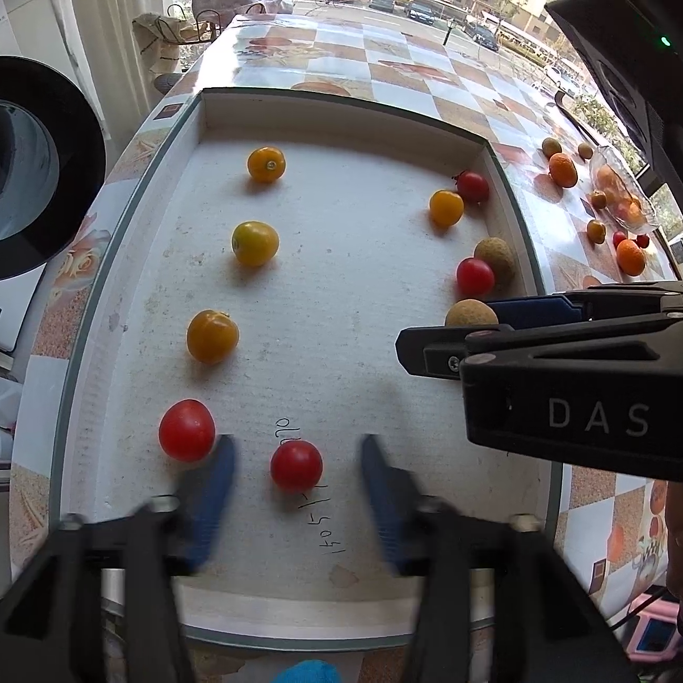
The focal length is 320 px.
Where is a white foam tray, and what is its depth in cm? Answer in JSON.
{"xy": [347, 121], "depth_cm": 17.7}
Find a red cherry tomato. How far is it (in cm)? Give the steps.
Pixel: (296, 465)
Opposite edges: (270, 466), (323, 466)
Size in the image = 323 - 270 = 53 px
Physical size ≈ 2.0 cm
Distance = focal length × physical size / size in the image = 320 × 2.0 / 53 = 12.1 cm
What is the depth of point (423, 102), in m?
0.226
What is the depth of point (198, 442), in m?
0.112
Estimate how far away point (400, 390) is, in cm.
14.0
